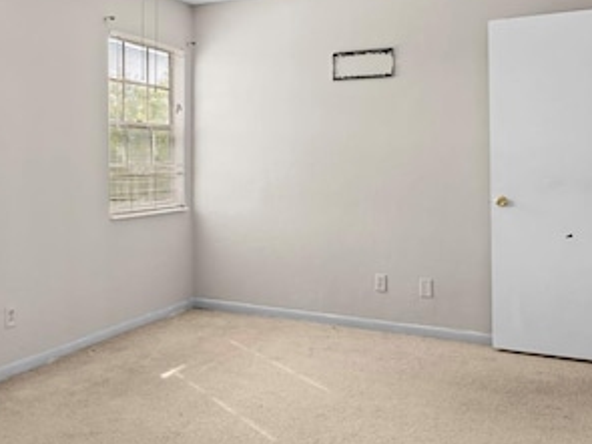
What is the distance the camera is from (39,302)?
3812mm

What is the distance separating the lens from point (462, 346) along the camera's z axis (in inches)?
178

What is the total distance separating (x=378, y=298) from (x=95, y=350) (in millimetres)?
2001

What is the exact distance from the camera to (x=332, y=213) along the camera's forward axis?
4.95 m

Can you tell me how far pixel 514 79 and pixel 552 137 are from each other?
1.40 ft

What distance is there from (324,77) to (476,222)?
4.88ft

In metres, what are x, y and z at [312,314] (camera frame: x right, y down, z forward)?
(0.10, 0.68, 5.06)

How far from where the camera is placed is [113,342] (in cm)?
435

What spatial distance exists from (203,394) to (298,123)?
90.1 inches

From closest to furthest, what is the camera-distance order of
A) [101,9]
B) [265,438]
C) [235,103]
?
[265,438]
[101,9]
[235,103]

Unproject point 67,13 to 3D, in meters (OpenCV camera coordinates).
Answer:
(-1.43, -1.31, 3.92)

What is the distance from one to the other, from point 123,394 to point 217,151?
239cm

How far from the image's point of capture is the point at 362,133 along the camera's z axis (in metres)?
4.81

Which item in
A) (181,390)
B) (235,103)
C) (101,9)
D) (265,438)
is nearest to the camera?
(265,438)

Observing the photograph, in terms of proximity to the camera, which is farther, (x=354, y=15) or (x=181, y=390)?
(x=354, y=15)

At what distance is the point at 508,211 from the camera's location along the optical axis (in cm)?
435

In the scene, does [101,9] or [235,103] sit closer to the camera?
[101,9]

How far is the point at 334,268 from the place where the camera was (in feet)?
16.3

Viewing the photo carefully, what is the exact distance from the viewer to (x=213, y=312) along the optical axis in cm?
529

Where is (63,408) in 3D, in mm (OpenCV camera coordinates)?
(-1146, 909, 3203)

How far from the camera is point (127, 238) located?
15.0 feet

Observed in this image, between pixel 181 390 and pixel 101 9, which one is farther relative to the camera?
pixel 101 9

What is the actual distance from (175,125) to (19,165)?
177 centimetres
